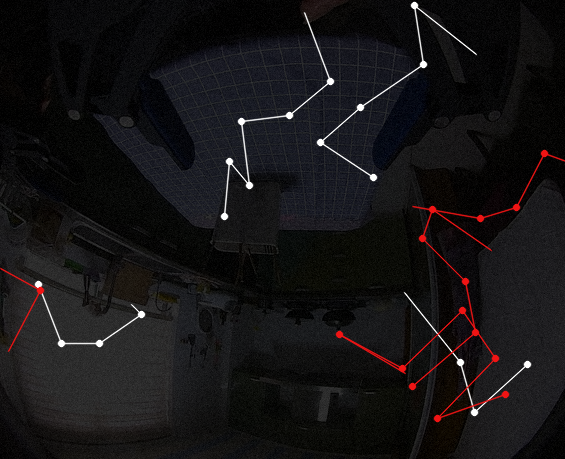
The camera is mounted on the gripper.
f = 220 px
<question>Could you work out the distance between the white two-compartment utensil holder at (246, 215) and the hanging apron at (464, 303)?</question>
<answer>about 116.7 centimetres</answer>
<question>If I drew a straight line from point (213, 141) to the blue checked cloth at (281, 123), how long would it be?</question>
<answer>about 14.4 centimetres</answer>
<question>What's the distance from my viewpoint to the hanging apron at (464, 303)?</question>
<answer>about 80.0 centimetres</answer>
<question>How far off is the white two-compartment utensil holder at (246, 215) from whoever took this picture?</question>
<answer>about 46.5 centimetres</answer>
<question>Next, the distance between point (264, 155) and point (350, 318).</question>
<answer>about 178.9 centimetres</answer>
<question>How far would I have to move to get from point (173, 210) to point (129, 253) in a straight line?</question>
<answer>about 36.2 centimetres</answer>
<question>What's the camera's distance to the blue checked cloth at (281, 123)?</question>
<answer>about 34.4 centimetres</answer>
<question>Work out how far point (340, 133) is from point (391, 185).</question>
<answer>about 142.8 centimetres</answer>
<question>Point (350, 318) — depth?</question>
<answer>about 178.7 centimetres</answer>
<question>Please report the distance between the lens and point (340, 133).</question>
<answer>about 35.2 centimetres</answer>
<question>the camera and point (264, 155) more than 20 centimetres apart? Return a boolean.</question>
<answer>true</answer>
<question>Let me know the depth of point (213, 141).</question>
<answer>about 39.1 centimetres</answer>
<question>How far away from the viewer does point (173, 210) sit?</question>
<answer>about 106.9 centimetres</answer>
